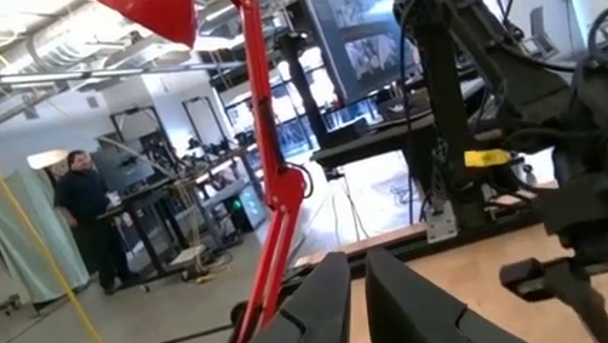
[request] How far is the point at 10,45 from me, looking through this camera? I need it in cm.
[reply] 454.7 cm.
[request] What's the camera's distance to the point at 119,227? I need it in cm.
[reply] 468.0 cm.
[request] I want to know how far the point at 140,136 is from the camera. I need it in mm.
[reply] 5199 mm.
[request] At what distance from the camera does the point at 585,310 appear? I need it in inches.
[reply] 14.0 in.
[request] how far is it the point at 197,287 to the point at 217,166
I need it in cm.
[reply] 146.8 cm.
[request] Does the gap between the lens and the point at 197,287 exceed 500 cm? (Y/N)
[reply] N.
